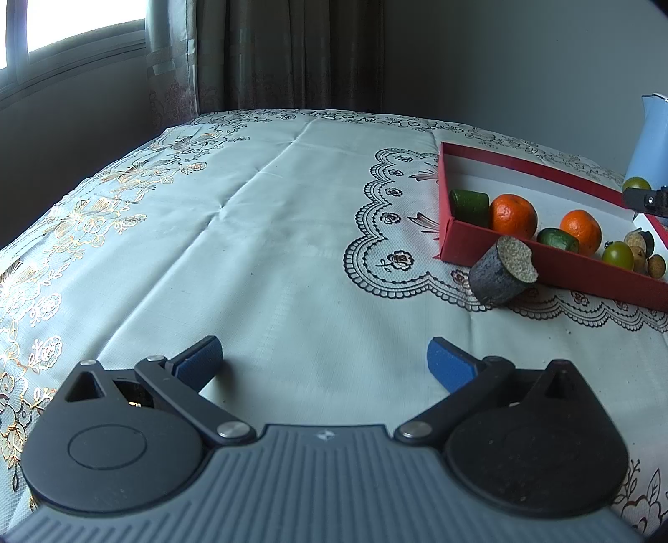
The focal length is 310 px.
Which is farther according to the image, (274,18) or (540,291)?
(274,18)

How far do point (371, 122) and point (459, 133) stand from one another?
0.156 metres

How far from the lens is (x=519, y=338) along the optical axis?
0.511 ft

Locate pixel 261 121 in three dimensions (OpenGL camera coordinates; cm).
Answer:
(-10.8, 24.4, -48.3)

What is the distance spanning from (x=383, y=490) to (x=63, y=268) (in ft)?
0.934

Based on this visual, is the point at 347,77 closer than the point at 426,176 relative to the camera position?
No

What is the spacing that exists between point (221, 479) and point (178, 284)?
0.166 meters

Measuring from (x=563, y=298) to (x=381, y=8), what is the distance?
1.298m

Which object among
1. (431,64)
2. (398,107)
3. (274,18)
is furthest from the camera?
(398,107)

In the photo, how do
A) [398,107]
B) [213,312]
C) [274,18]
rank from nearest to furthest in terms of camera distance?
[213,312]
[274,18]
[398,107]

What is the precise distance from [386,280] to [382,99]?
1237mm

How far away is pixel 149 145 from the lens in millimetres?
455

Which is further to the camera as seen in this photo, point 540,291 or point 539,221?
point 539,221

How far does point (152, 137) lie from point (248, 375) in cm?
78.8

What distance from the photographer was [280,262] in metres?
0.208

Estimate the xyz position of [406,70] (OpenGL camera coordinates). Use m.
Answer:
(0.323, 0.785, -1.049)

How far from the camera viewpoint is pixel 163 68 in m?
0.567

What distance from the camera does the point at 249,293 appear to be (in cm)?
18.5

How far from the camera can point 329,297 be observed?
0.183 m

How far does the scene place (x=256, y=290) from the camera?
18.6 cm

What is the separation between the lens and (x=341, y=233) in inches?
9.26

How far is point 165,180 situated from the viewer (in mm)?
319

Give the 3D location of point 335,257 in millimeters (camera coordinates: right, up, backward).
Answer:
(7, 6, -213)
